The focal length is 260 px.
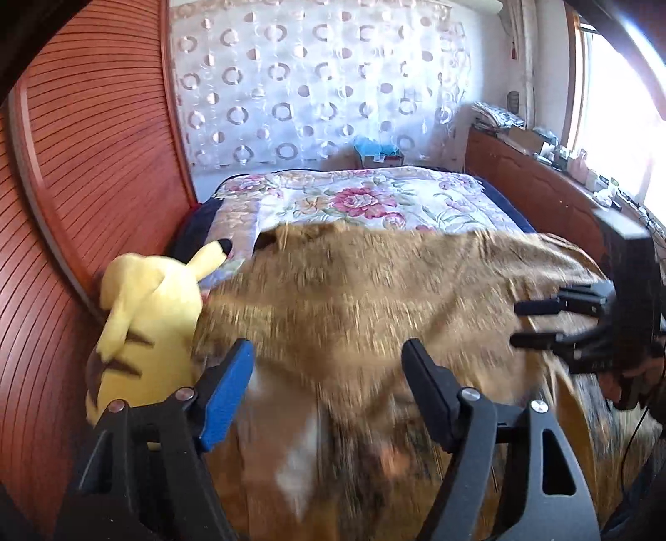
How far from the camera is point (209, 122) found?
1.380 metres

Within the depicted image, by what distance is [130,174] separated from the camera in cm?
49.2

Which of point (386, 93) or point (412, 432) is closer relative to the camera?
point (412, 432)

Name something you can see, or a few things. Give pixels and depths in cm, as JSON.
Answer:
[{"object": "bed", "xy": [437, 195], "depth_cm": 101.4}]

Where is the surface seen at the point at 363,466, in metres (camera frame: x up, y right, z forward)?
(-0.118, 0.023, 0.131)

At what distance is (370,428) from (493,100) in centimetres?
245.2

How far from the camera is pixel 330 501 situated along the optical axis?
11.6cm

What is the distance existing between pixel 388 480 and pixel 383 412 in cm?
5.0

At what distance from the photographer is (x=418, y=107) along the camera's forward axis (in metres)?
1.487

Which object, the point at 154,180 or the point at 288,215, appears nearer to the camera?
the point at 154,180

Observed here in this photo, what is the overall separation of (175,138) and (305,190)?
57.9cm

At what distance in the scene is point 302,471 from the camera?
0.130 meters

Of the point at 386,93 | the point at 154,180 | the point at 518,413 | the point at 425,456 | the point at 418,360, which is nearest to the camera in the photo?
the point at 518,413

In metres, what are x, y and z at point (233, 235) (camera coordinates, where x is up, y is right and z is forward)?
(0.125, -0.263, 0.683)

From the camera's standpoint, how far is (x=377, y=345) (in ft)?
0.639

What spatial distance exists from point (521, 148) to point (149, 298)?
6.611 feet

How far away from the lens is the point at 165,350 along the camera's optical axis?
0.327 m

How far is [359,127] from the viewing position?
1.596m
